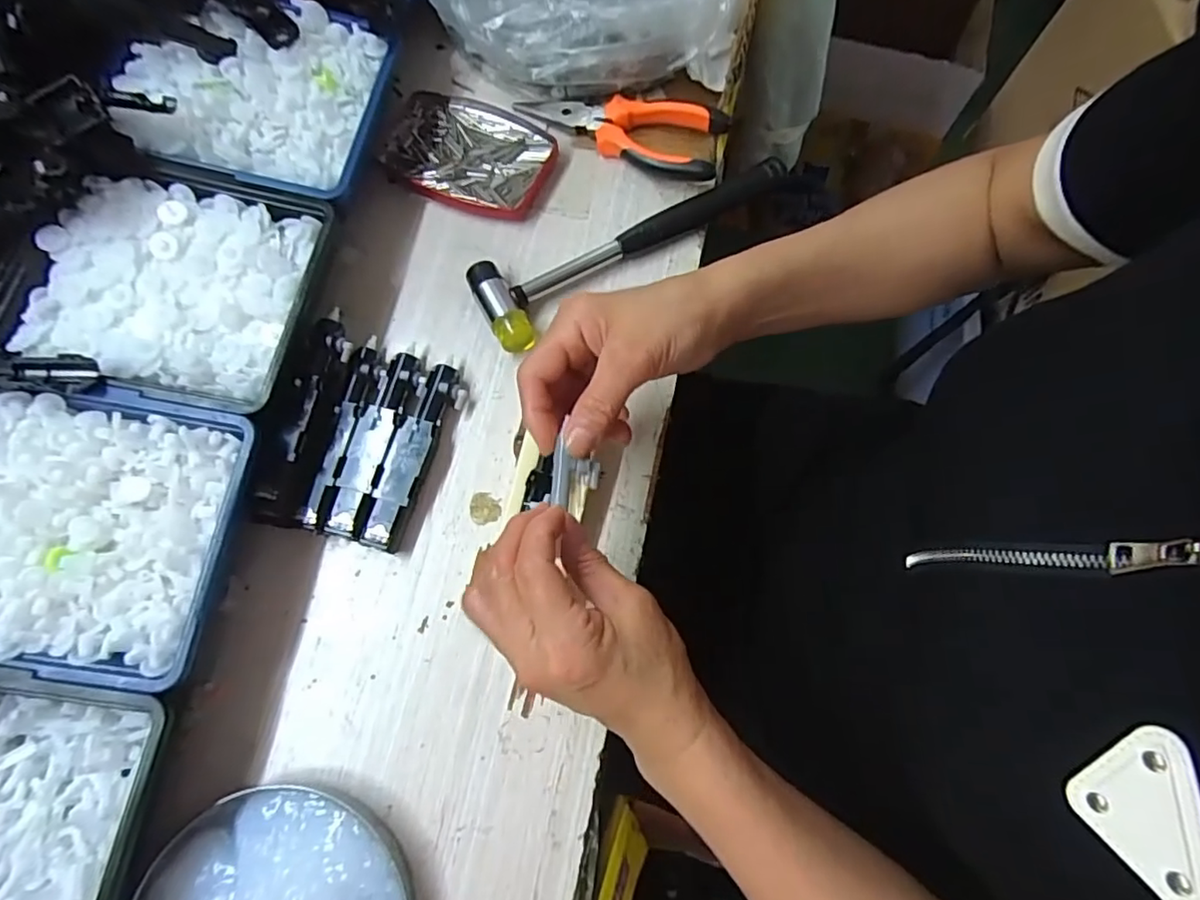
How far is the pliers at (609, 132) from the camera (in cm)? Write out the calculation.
Edges: (513, 108), (713, 162)
Physical size across the view ≈ 14.9 cm
Apparent size = √((713 - 513)² + (162 - 108)²) = 207 px
Focal length ≈ 590 px
Distance from the camera = focal length · physical size / apparent size = 590 · 14.9 / 207 = 42.5 cm
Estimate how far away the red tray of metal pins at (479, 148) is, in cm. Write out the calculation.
Edges: (392, 127), (547, 181)
Physical size across the view ≈ 12.0 cm
Apparent size = √((547 - 392)² + (181 - 127)²) = 164 px
Distance from the camera = focal length · physical size / apparent size = 590 · 12.0 / 164 = 43.2 cm
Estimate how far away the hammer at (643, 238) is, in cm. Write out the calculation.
Edges: (470, 290), (787, 176)
Physical size across the view ≈ 23.1 cm
Apparent size = √((787 - 470)² + (290 - 176)²) = 337 px
Distance from the camera = focal length · physical size / apparent size = 590 · 23.1 / 337 = 40.4 cm
